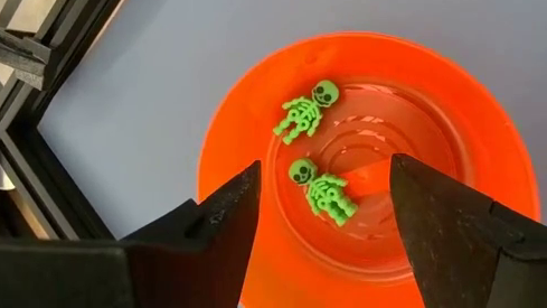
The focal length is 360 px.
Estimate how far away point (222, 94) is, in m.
0.195
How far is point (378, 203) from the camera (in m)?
0.164
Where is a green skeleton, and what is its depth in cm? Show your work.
Position in the image: (327, 197)
Edge pixels: (289, 173), (354, 211)
Apparent size = sqrt((354 - 289)**2 + (211 - 173)**2) = 75 px
Real size ~ 3.4 cm
Depth = focal length * real size / apparent size = 360 * 3.4 / 75 = 16.3 cm
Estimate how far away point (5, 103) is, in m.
0.231
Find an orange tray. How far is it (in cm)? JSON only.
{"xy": [416, 110], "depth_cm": 15.8}
